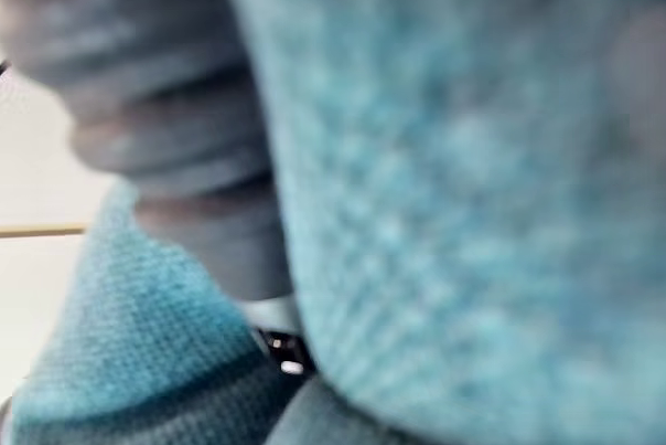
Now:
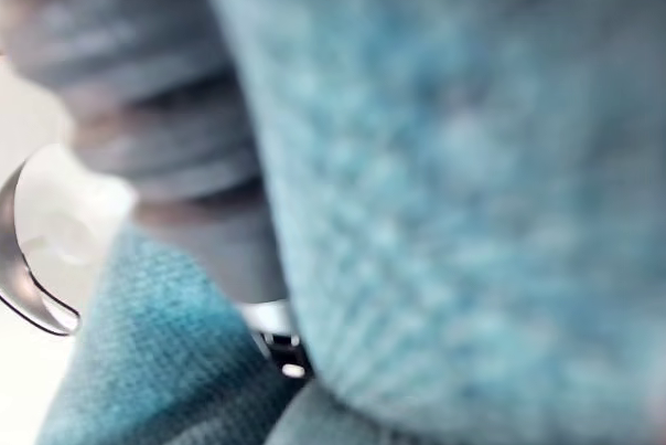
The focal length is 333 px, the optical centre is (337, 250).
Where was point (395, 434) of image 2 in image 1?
moved
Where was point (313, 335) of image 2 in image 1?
moved
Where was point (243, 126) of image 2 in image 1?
moved
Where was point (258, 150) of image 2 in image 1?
moved
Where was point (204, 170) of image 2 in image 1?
moved
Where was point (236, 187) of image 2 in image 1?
moved
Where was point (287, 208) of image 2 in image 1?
moved
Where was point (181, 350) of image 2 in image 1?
moved
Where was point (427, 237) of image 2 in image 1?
moved
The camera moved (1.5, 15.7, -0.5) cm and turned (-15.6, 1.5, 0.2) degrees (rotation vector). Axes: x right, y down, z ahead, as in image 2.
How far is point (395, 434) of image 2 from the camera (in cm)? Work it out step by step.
Same point in image 1: it moved, so can't triangulate
Depth ≈ 5.8 cm
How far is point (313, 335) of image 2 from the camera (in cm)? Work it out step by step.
Same point in image 1: it moved, so can't triangulate
Depth ≈ 6.4 cm
